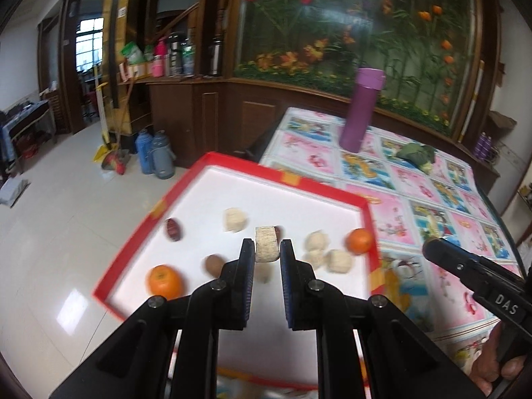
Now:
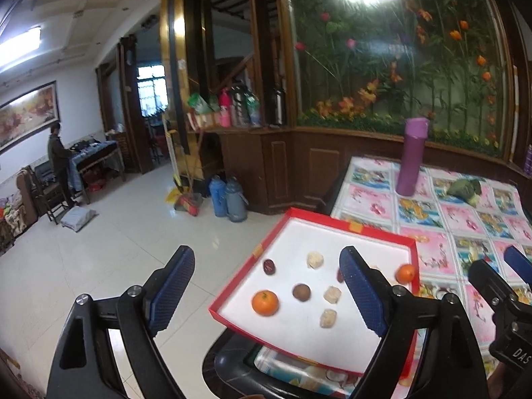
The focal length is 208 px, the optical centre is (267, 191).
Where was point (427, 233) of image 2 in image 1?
[378, 194]
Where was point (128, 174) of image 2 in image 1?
[59, 135]
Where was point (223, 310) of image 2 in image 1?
[115, 295]
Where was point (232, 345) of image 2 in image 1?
hidden
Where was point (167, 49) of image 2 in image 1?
[110, 1]
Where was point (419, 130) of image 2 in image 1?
[374, 81]
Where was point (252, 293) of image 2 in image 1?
[148, 270]
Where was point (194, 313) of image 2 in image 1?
hidden
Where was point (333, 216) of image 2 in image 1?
[262, 164]
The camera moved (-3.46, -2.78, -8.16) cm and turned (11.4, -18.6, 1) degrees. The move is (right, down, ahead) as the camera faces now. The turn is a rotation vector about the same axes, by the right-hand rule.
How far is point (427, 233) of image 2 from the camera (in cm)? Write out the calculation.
Match in image 1: (378, 194)
Lens distortion: too large to triangulate
Depth by eye ≈ 33.6 cm
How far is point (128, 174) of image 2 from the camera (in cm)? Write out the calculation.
Match in image 1: (59, 135)
Lens distortion: too large to triangulate
Depth by eye ≈ 317.1 cm
